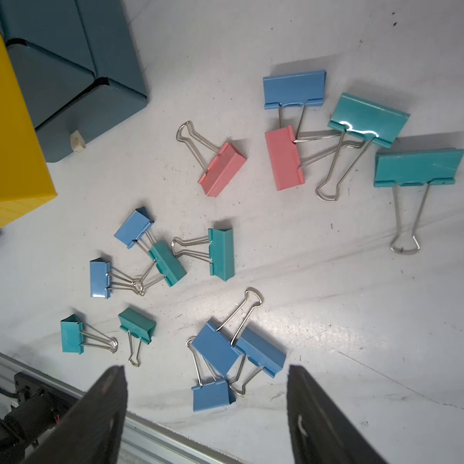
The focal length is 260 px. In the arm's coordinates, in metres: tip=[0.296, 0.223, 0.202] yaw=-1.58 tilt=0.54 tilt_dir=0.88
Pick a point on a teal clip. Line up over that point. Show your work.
Teal clip: at (413, 168)
Spot straight below the gripper: (286, 262)
Gap right in the image ≈ 0.093 m
Gap up in the image ≈ 0.082 m
Image right, in the arm's axes = (cos(yaw), sin(yaw)) = (cos(-1.58), sin(-1.58)) = (-0.009, -1.000)
Image up, in the arm's axes = (-sin(yaw), cos(yaw)) = (1.000, -0.009)
Move = gap right * image right + gap up * image up = 0.093 * (-0.009, -1.000) + 0.082 * (1.000, -0.009) = (0.081, -0.094) m
Target = tip + move = (0.296, 0.223) + (0.081, -0.094) = (0.377, 0.129) m
Distance to move = sqrt(0.081^2 + (-0.094)^2) = 0.124 m
Lined up before moving (within 0.02 m)? 0.124 >= 0.02, so no
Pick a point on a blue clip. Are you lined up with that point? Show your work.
Blue clip: at (137, 224)
Spot straight below the gripper: (286, 262)
Gap right in the image ≈ -0.178 m
Gap up in the image ≈ 0.028 m
Image right, in the arm's axes = (cos(yaw), sin(yaw)) = (cos(-1.58), sin(-1.58)) = (-0.009, -1.000)
Image up, in the arm's axes = (-sin(yaw), cos(yaw)) = (1.000, -0.009)
Move = gap right * image right + gap up * image up = -0.178 * (-0.009, -1.000) + 0.028 * (1.000, -0.009) = (0.030, 0.178) m
Target = tip + move = (0.296, 0.223) + (0.030, 0.178) = (0.326, 0.401) m
Distance to move = sqrt(0.030^2 + 0.178^2) = 0.181 m
Lined up (within 0.02 m)? 0.181 >= 0.02, so no
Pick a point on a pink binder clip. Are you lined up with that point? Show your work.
Pink binder clip: at (229, 160)
Spot straight below the gripper: (286, 262)
Gap right in the image ≈ -0.056 m
Gap up in the image ≈ 0.094 m
Image right, in the arm's axes = (cos(yaw), sin(yaw)) = (cos(-1.58), sin(-1.58)) = (-0.009, -1.000)
Image up, in the arm's axes = (-sin(yaw), cos(yaw)) = (1.000, -0.009)
Move = gap right * image right + gap up * image up = -0.056 * (-0.009, -1.000) + 0.094 * (1.000, -0.009) = (0.095, 0.055) m
Target = tip + move = (0.296, 0.223) + (0.095, 0.055) = (0.391, 0.278) m
Distance to move = sqrt(0.095^2 + 0.055^2) = 0.110 m
Lined up (within 0.02 m)? 0.110 >= 0.02, so no
